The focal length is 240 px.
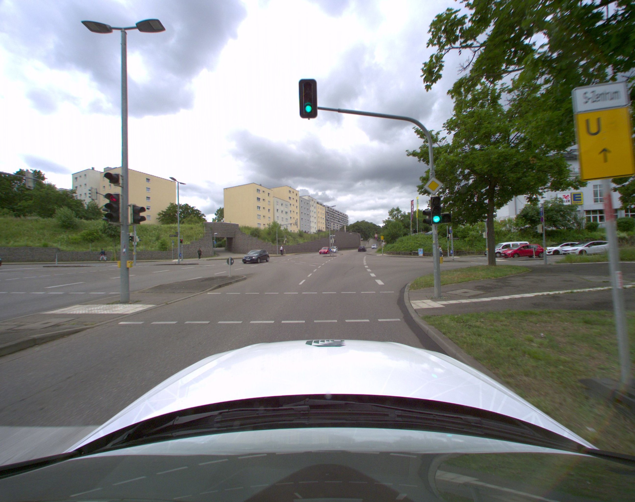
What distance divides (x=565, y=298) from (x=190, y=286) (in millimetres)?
11912

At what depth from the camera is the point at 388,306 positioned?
6.34 metres

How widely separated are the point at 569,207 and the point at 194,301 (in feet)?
149

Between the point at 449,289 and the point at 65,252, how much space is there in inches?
1734

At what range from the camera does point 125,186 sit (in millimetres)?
7068

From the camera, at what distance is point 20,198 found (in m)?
47.3

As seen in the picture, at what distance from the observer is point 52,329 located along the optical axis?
4429 mm

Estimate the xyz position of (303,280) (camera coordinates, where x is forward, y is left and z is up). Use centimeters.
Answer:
(1186, 91, -153)

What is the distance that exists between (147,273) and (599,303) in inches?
789

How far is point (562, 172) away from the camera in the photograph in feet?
36.0

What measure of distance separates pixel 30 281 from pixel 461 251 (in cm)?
4054

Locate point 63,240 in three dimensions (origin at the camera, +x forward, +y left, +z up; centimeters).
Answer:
(3326, 3622, 126)

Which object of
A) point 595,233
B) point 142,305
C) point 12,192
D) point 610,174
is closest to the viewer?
point 610,174

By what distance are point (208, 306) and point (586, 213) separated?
5616 centimetres

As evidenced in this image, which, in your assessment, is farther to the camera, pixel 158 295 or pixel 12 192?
pixel 12 192

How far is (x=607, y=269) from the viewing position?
10.6 meters

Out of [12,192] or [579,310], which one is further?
[12,192]

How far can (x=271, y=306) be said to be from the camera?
6.59 meters

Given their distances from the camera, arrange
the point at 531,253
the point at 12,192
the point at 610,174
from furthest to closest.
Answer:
the point at 12,192, the point at 531,253, the point at 610,174

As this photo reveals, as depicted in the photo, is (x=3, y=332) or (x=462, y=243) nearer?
(x=3, y=332)

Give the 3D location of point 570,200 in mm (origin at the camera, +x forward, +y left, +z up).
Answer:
(38203, -39909, 7792)

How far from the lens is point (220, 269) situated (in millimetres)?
18019

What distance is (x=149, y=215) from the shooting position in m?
68.0
